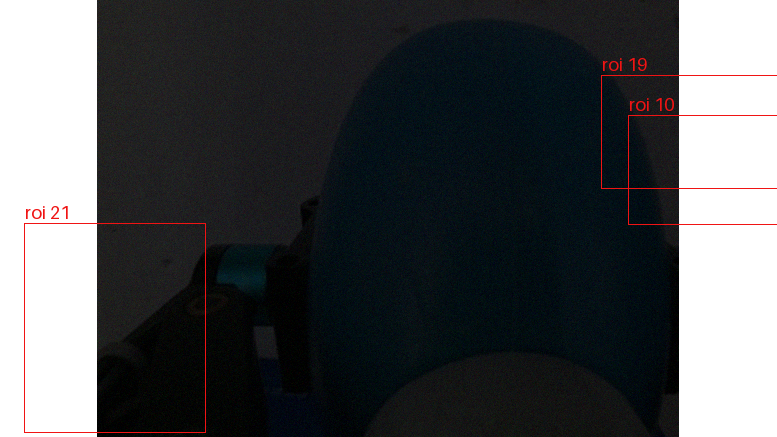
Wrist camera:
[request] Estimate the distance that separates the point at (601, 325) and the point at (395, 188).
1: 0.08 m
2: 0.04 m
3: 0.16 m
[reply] 2
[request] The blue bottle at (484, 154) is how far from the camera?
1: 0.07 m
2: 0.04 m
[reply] 1
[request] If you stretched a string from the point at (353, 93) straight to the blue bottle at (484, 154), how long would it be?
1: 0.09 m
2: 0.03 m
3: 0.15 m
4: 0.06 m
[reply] 3
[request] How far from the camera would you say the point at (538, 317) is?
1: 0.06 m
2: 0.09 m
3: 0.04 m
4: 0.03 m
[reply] 1
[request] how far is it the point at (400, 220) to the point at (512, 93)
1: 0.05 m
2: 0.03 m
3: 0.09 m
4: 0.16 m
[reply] 2
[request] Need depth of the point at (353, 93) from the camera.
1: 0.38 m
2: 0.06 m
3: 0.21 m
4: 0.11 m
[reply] 3
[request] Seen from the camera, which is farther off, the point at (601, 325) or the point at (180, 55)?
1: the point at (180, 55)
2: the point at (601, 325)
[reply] 1
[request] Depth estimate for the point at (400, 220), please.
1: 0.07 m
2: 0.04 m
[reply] 1
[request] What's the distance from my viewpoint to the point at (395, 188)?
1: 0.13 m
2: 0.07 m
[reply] 2
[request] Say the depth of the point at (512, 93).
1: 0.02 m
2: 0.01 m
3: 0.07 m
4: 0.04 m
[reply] 3
